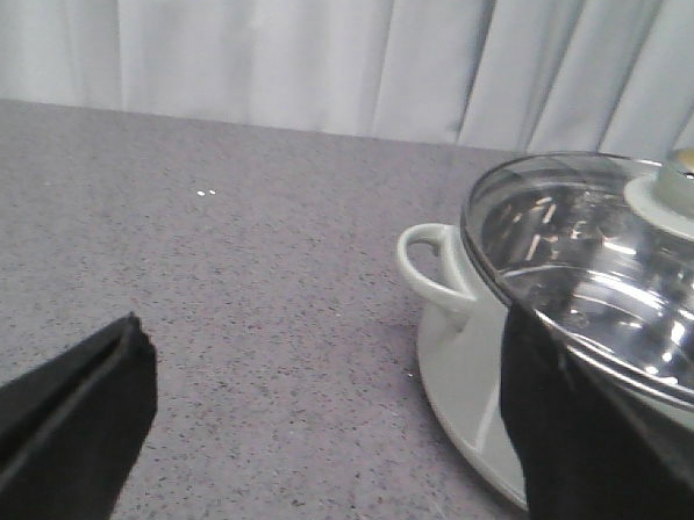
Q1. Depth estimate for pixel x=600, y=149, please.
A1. Depth: 30.4 inches.

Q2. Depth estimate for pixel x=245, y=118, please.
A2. Depth: 28.9 inches.

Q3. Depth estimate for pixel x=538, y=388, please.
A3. Depth: 3.9 inches.

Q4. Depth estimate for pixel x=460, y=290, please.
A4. Depth: 12.4 inches.

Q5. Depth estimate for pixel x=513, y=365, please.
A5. Depth: 4.3 inches.

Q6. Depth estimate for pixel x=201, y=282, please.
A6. Depth: 18.8 inches.

